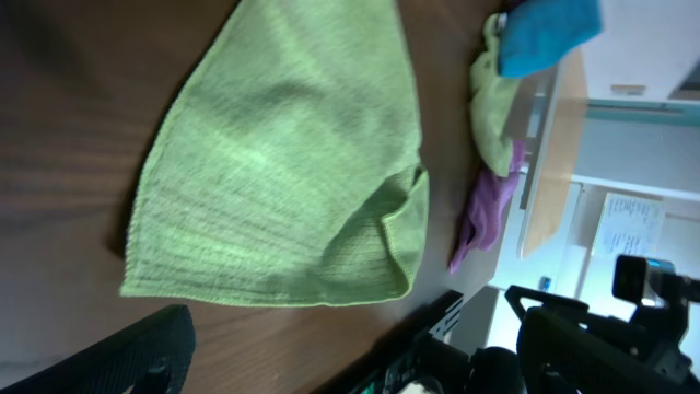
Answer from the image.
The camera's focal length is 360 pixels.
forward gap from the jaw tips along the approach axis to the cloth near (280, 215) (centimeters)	15
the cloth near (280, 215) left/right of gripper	left
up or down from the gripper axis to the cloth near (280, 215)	down
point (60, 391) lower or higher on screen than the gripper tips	lower
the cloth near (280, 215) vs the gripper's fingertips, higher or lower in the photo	higher
